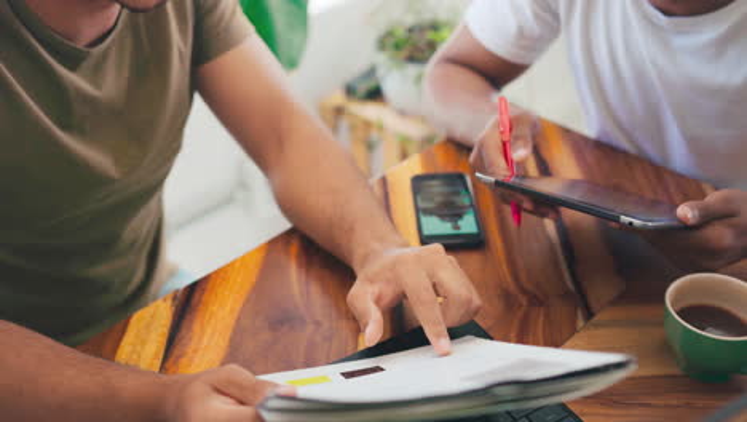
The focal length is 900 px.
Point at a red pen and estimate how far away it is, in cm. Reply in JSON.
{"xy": [508, 151], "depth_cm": 96.0}
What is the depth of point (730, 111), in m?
1.035
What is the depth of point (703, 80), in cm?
101.9
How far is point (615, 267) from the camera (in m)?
0.914
